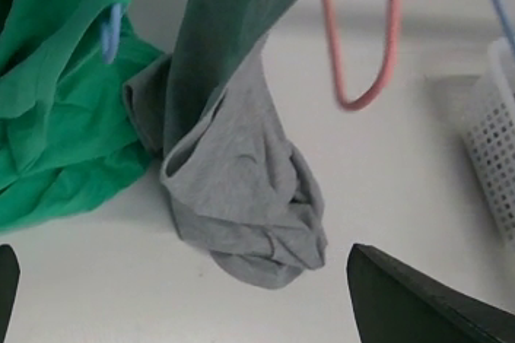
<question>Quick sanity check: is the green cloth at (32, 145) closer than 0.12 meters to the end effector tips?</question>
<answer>Nope</answer>
